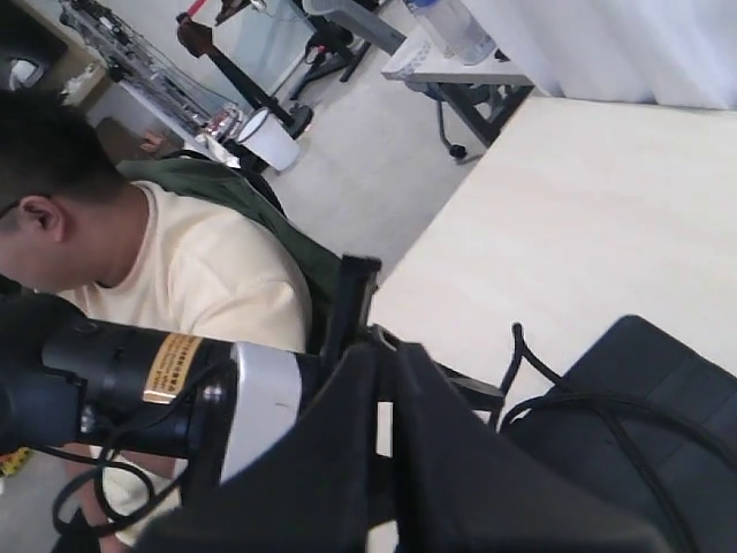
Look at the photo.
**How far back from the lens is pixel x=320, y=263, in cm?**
I'd say 91.9 cm.

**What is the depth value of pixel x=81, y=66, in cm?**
Somewhere near 316.7 cm.

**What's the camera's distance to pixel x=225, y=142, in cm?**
That's 345.8 cm.

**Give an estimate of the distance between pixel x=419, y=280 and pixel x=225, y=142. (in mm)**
Roughly 2987 mm.

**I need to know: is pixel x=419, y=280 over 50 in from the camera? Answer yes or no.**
no

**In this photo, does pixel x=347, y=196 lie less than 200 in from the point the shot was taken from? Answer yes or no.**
yes

